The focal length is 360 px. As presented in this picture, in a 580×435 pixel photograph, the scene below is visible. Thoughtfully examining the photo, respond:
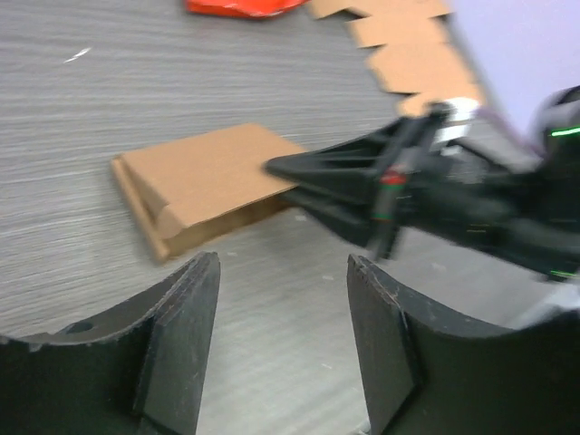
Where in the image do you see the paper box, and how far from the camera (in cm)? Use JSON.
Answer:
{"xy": [204, 177], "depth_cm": 25.0}

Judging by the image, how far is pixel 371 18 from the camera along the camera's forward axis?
1.778ft

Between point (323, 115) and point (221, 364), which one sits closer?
point (221, 364)

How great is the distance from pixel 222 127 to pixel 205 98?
3.4 cm

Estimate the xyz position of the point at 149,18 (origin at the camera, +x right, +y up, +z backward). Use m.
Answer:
(-0.140, 0.200, -0.350)

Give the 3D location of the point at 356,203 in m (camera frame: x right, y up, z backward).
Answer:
(0.043, 0.010, -0.232)

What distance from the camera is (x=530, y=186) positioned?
19.4 centimetres

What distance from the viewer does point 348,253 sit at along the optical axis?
35.7 cm

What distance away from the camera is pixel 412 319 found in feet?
0.257

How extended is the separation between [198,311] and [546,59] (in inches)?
29.69

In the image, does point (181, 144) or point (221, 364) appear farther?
point (181, 144)

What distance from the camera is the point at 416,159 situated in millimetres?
214

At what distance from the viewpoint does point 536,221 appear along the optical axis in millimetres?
205

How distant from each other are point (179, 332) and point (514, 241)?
0.660 feet

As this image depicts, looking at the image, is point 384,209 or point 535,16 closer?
point 384,209

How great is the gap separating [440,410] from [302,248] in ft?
0.882

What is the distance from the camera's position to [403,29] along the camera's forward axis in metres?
0.578

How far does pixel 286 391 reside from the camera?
0.277m
